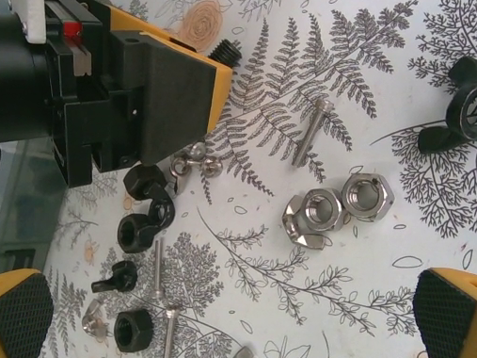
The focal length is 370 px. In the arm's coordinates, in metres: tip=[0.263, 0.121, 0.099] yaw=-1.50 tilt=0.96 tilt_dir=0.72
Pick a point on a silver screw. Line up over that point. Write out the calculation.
Silver screw: at (323, 105)
Where the gripper would land: (365, 270)
Gap right in the picture ≈ -0.011 m
Gap up in the picture ≈ 0.074 m
Picture right, in the arm's axes = (cos(yaw), sin(yaw)) = (cos(-1.50), sin(-1.50)) = (0.071, -0.997)
Picture up, in the arm's axes = (-sin(yaw), cos(yaw)) = (0.997, 0.071)
Move = gap right × picture right + gap up × picture up = -0.011 × (0.071, -0.997) + 0.074 × (0.997, 0.071) = (0.073, 0.016) m
New position = tip + move = (0.263, 0.121) + (0.073, 0.016) = (0.336, 0.137) m
Length of the move = √(0.073² + 0.016²) = 0.075 m
Lined up to begin with (within 0.02 m)? 0.075 ≥ 0.02, so no
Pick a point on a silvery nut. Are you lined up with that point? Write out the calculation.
Silvery nut: at (367, 213)
Where the gripper would land: (365, 270)
Gap right in the picture ≈ 0.007 m
Gap up in the picture ≈ 0.023 m
Picture right, in the arm's axes = (cos(yaw), sin(yaw)) = (cos(-1.50), sin(-1.50)) = (0.071, -0.997)
Picture up, in the arm's axes = (-sin(yaw), cos(yaw)) = (0.997, 0.071)
Move = gap right × picture right + gap up × picture up = 0.007 × (0.071, -0.997) + 0.023 × (0.997, 0.071) = (0.023, -0.005) m
New position = tip + move = (0.263, 0.121) + (0.023, -0.005) = (0.286, 0.116) m
Length of the move = √(0.023² + (-0.005)²) = 0.024 m
Lined up (within 0.02 m)? 0.024 ≥ 0.02, so no
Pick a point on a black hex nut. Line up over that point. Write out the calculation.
Black hex nut: at (133, 329)
Where the gripper would land: (365, 270)
Gap right in the picture ≈ -0.141 m
Gap up in the picture ≈ -0.039 m
Picture right, in the arm's axes = (cos(yaw), sin(yaw)) = (cos(-1.50), sin(-1.50)) = (0.071, -0.997)
Picture up, in the arm's axes = (-sin(yaw), cos(yaw)) = (0.997, 0.071)
Move = gap right × picture right + gap up × picture up = -0.141 × (0.071, -0.997) + (-0.039) × (0.997, 0.071) = (-0.049, 0.138) m
New position = tip + move = (0.263, 0.121) + (-0.049, 0.138) = (0.214, 0.259) m
Length of the move = √((-0.049)² + 0.138²) = 0.146 m
Lined up to begin with (within 0.02 m)? 0.146 ≥ 0.02, so no
